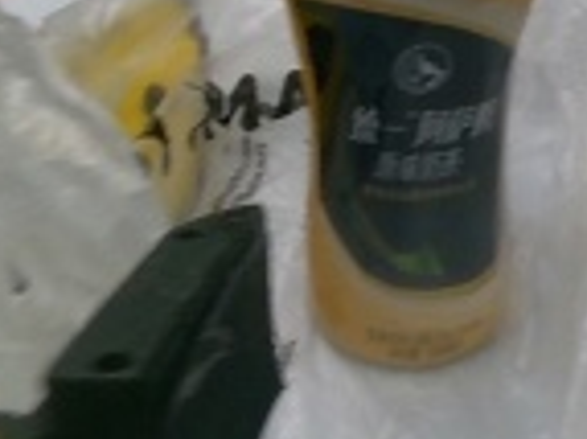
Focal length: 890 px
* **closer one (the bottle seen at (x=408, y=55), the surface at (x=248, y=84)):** bottle seen at (x=408, y=55)
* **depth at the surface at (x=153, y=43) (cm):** 29.1
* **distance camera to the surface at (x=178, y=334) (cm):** 7.4
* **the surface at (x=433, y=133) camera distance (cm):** 20.2
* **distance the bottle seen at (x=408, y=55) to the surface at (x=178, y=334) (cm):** 12.8
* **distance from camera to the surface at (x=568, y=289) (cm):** 25.5
